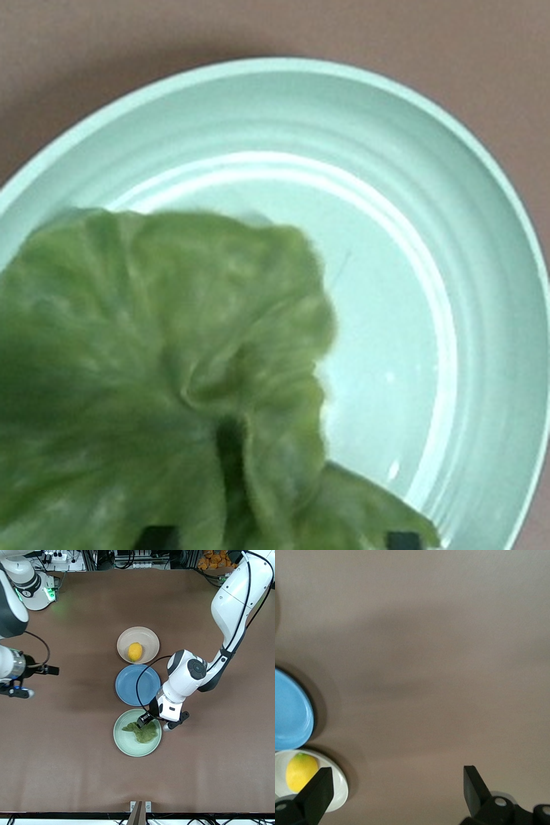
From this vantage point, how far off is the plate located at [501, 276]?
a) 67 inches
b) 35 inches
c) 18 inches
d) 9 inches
d)
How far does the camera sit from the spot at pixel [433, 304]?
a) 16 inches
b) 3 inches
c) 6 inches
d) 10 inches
d)
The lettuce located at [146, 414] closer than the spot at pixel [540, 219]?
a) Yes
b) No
a)
